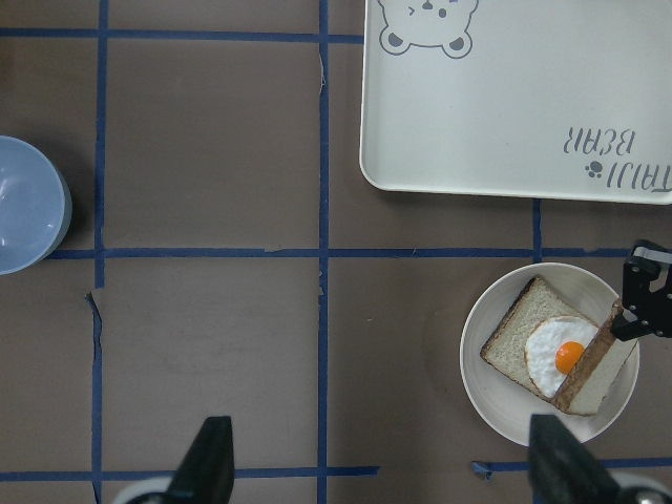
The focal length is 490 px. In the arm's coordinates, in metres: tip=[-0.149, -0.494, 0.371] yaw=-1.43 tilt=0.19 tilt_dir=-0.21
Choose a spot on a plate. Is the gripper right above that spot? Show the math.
Plate: pixel (505, 404)
Where the gripper would land: (331, 329)
Offset right in the image ≈ 0.189 m
Offset up in the image ≈ -0.086 m
Image right, in the arm's axes = (cos(yaw), sin(yaw)) = (cos(-1.43), sin(-1.43)) = (0.140, -0.990)
Image up, in the arm's axes = (-sin(yaw), cos(yaw)) = (0.990, 0.140)
Move = offset right × image right + offset up × image up = 0.189 × (0.140, -0.990) + (-0.086) × (0.990, 0.140) = (-0.059, -0.199) m
Goal = tip + move = (-0.149, -0.494) + (-0.059, -0.199) = (-0.208, -0.693) m
Distance to move = √((-0.059)² + (-0.199)²) = 0.208 m
Lined up (within 0.02 m)? 0.208 ≥ 0.02, so no
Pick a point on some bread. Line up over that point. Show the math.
Bread: pixel (580, 396)
Where the gripper would land: (331, 329)
Offset right in the image ≈ 0.254 m
Offset up in the image ≈ -0.072 m
Image right, in the arm's axes = (cos(yaw), sin(yaw)) = (cos(-1.43), sin(-1.43)) = (0.140, -0.990)
Image up, in the arm's axes = (-sin(yaw), cos(yaw)) = (0.990, 0.140)
Move = offset right × image right + offset up × image up = 0.254 × (0.140, -0.990) + (-0.072) × (0.990, 0.140) = (-0.036, -0.262) m
Goal = tip + move = (-0.149, -0.494) + (-0.036, -0.262) = (-0.185, -0.756) m
Distance to move = √((-0.036)² + (-0.262)²) = 0.264 m
Lined up before the move (within 0.02 m)? 0.264 ≥ 0.02, so no
